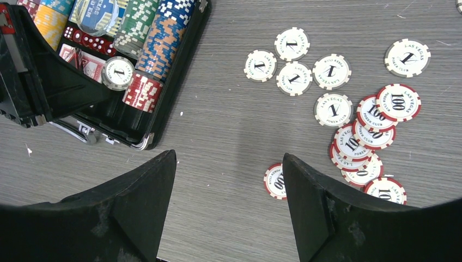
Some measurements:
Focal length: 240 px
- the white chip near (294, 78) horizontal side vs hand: Right.
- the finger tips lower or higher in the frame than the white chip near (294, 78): Lower.
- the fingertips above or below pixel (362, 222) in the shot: Above.
